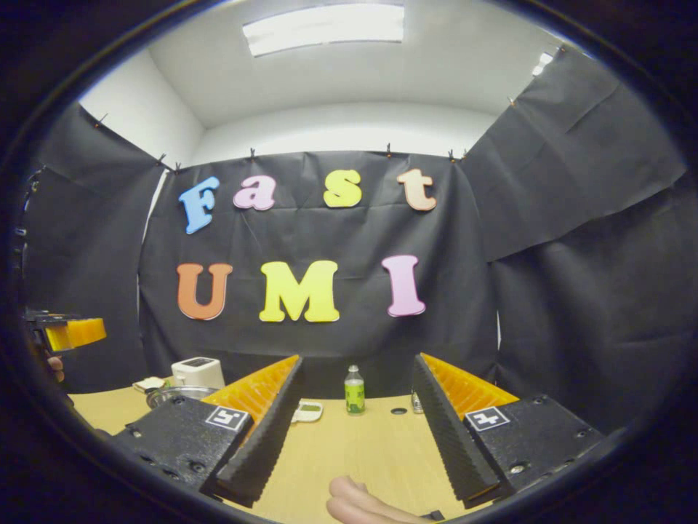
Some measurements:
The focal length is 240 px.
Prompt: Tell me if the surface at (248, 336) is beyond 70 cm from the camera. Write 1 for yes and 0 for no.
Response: 1

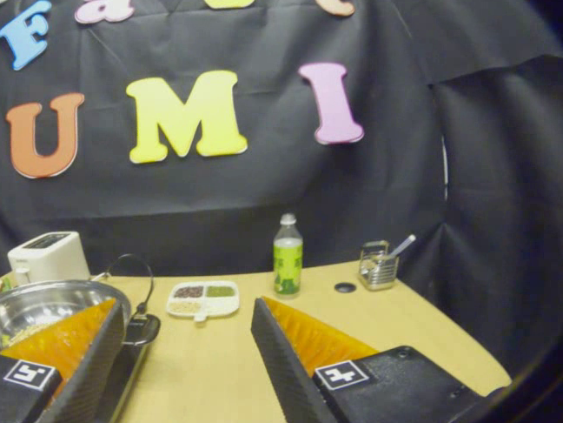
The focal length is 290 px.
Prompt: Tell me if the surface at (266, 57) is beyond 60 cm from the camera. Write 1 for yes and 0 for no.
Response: 1

